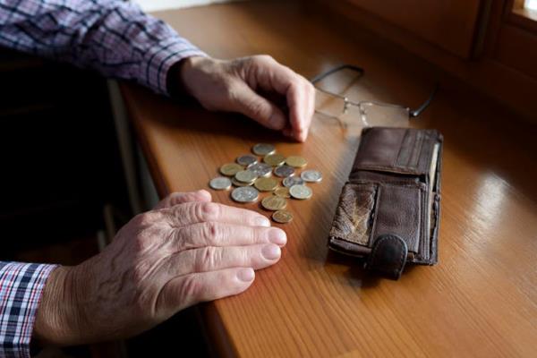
Straight-line distance, the eyeglasses near (362, 107) to the brown leather wallet near (391, 200): 0.17 meters.
Point (488, 226) lies at roughly 0.62 meters from the camera.
The eyeglasses sits 0.76 meters from the camera.
The camera is separated from point (535, 134) by 0.72 meters.
